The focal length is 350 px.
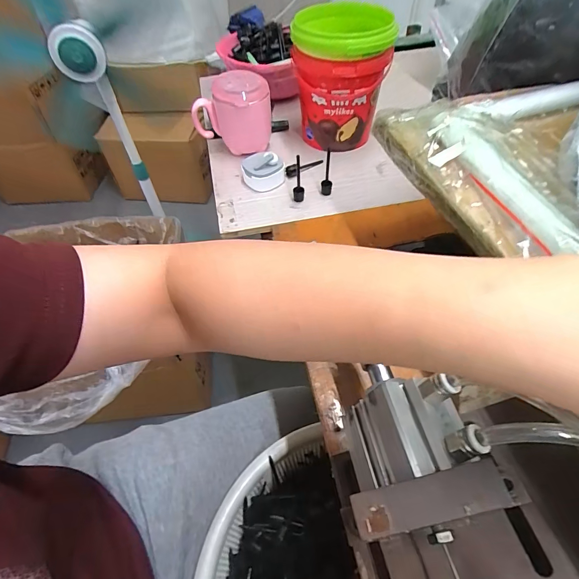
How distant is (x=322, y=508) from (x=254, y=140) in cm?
48.7

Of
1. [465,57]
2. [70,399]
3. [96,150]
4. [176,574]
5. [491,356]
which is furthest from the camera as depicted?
[96,150]

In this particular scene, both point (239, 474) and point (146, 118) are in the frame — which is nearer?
point (239, 474)

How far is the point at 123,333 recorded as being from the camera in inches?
7.82

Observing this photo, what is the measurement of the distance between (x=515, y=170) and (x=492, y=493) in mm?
201

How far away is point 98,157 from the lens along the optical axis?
1572mm

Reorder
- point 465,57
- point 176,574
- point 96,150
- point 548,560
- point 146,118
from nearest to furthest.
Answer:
point 548,560 < point 176,574 < point 465,57 < point 146,118 < point 96,150

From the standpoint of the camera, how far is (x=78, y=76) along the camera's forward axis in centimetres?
79.2

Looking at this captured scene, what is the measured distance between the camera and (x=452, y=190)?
252 millimetres

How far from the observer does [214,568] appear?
0.373 metres

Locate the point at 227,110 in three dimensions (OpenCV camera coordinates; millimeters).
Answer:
(-83, -241, 473)

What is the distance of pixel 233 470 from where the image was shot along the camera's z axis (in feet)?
1.423

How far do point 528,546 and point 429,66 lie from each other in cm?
84.8

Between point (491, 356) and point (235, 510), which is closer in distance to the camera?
point (491, 356)

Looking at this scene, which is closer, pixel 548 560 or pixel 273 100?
pixel 548 560

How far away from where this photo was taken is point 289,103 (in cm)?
62.4

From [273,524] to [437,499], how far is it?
31.6 cm

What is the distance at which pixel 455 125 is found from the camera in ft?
0.909

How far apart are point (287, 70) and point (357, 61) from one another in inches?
7.22

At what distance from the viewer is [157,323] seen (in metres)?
0.201

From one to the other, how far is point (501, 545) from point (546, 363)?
6.31 inches

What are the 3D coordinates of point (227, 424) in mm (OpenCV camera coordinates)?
(-83, 179, 465)

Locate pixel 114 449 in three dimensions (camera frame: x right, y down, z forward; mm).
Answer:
(-209, 191, 419)
